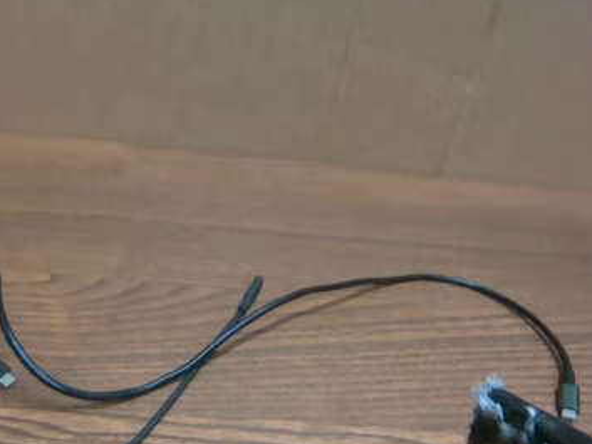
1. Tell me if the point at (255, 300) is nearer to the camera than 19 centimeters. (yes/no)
no
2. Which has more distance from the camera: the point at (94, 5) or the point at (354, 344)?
the point at (94, 5)
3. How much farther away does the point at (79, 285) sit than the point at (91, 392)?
8.4 centimeters
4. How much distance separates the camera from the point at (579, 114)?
67.0 centimeters
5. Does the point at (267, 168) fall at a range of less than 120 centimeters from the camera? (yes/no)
yes
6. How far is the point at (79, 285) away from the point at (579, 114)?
58.4 centimeters
